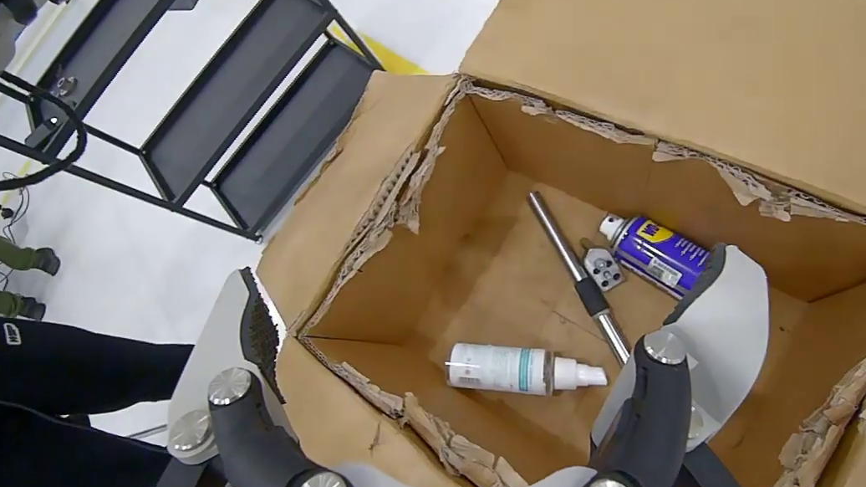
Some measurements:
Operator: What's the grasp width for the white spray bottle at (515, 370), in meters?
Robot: about 0.04 m
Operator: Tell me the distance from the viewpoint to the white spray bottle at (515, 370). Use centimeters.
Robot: about 34 cm
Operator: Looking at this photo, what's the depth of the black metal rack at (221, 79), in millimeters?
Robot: about 1233 mm
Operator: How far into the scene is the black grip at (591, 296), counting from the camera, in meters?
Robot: about 0.35 m
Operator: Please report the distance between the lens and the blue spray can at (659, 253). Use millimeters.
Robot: about 323 mm
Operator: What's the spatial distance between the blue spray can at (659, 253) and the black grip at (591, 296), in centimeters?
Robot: about 7 cm
